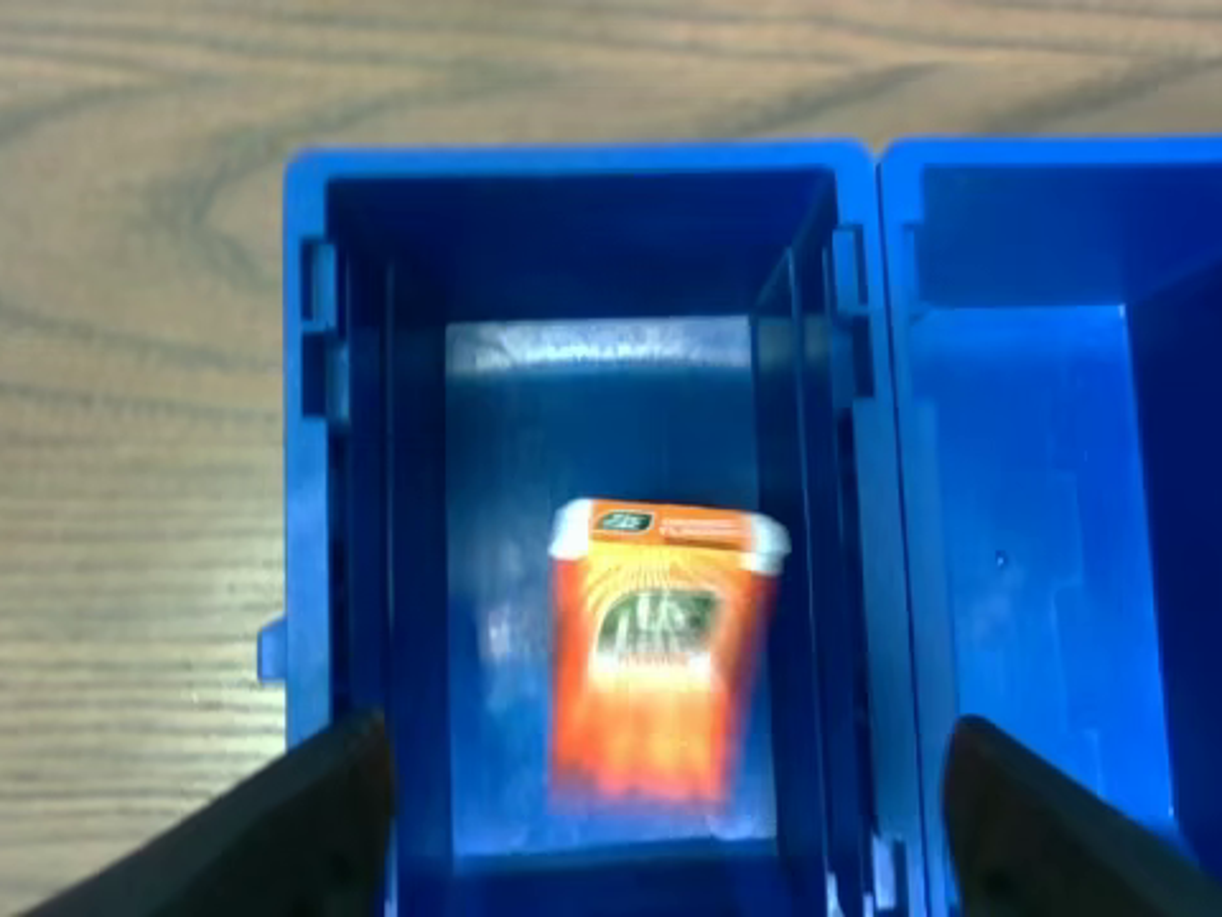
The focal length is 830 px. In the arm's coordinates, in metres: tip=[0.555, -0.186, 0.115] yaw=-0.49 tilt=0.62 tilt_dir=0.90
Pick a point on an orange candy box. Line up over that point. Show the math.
Orange candy box: pixel (658, 668)
Spot straight below the gripper: (630, 690)
Gap right in the picture ≈ 0.005 m
Gap up in the picture ≈ 0.005 m
Picture right, in the arm's axes = (cos(yaw), sin(yaw)) = (cos(-0.49), sin(-0.49)) = (0.882, -0.471)
Picture up, in the arm's axes = (-sin(yaw), cos(yaw)) = (0.471, 0.882)
Move = gap right × picture right + gap up × picture up = 0.005 × (0.882, -0.471) + 0.005 × (0.471, 0.882) = (0.007, 0.002) m
Target = tip + move = (0.555, -0.186) + (0.007, 0.002) = (0.562, -0.184) m
Distance to move = √(0.007² + 0.002²) = 0.007 m
Already lined up (within 0.02 m)? 0.007 < 0.02, so yes
